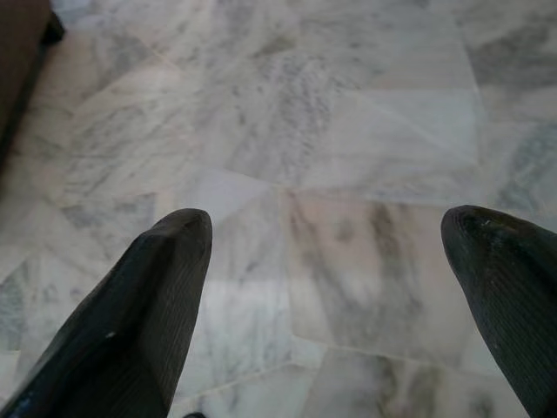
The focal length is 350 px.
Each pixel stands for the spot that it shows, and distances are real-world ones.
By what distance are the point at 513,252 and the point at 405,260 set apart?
2.278ft

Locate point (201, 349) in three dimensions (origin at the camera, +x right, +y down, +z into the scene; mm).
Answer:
(-160, 291, 721)

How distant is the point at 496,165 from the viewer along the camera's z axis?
80.3 centimetres

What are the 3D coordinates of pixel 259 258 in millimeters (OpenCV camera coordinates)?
(-44, 112, 777)

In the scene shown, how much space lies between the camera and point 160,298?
64 mm

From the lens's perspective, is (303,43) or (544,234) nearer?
(544,234)

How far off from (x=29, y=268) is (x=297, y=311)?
68.6cm

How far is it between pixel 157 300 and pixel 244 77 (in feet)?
3.292

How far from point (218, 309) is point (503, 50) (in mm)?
925

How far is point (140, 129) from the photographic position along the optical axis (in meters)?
0.984

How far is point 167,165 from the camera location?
0.918 metres

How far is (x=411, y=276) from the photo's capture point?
70.8 cm

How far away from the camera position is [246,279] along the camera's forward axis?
2.506ft

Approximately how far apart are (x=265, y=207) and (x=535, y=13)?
33.10 inches

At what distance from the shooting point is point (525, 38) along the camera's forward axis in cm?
88.1

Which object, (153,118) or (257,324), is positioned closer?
(257,324)

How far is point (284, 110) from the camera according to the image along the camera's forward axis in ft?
3.022

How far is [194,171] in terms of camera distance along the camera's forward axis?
0.896 metres

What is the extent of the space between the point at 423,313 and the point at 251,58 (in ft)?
2.603

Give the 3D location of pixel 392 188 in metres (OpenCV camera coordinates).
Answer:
(0.254, -0.042, 0.804)

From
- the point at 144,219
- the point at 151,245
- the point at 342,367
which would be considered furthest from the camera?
the point at 144,219

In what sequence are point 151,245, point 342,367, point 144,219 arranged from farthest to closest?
point 144,219 > point 342,367 > point 151,245

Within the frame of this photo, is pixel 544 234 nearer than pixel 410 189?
Yes
